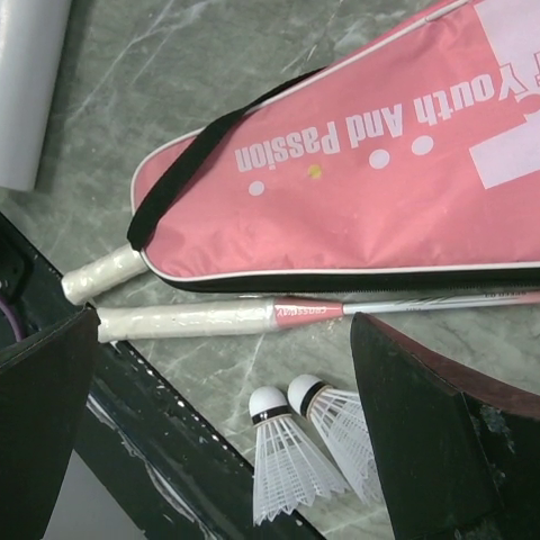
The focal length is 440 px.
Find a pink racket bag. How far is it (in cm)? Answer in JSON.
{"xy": [424, 162], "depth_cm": 24.2}
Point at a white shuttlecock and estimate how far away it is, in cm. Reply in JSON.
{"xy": [294, 473], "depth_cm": 26.1}
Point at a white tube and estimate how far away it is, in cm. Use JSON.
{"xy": [24, 30], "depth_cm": 37.4}
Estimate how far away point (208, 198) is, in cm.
29.6
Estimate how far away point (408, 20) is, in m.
0.249
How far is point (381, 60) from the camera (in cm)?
25.3
